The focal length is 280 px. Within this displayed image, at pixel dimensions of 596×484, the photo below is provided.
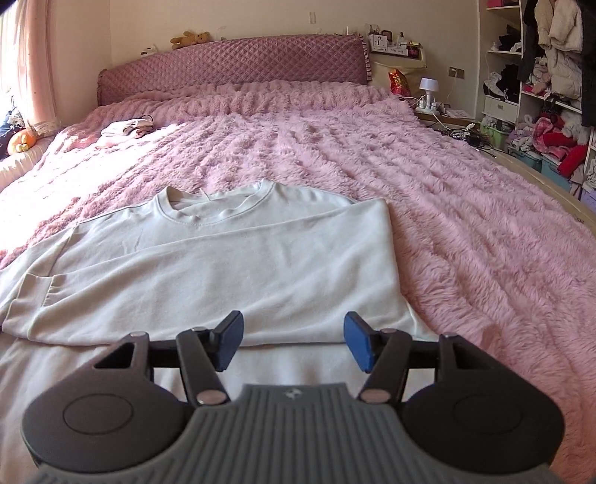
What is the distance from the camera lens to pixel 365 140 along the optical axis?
0.77 meters

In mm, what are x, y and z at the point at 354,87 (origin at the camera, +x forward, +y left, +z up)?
(1405, -351, 951)

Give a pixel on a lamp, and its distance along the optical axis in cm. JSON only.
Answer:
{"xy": [428, 89], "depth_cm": 119.5}

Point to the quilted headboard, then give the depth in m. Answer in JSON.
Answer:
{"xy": [238, 71], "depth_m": 1.640}

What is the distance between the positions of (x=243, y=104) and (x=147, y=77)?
3.238ft

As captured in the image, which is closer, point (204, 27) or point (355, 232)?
point (355, 232)

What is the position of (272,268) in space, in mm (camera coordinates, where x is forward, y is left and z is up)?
(288, 22, -18)

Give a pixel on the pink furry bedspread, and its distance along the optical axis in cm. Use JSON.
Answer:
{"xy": [466, 231], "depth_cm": 31.6}

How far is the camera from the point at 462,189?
0.43 m

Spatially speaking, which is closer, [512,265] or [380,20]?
[512,265]

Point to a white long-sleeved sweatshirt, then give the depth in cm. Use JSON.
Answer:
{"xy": [231, 268], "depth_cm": 28.8}

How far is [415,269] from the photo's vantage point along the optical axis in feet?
0.90

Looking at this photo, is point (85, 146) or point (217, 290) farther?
point (85, 146)

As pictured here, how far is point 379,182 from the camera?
45.4 centimetres

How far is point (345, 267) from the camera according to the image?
279mm

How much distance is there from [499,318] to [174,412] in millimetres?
272

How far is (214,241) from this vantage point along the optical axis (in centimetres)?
33.2

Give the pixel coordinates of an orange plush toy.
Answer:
(21, 142)

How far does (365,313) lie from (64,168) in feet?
3.96

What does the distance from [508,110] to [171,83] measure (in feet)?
8.88

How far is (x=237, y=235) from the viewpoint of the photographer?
0.34 m

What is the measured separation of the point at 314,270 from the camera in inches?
11.07
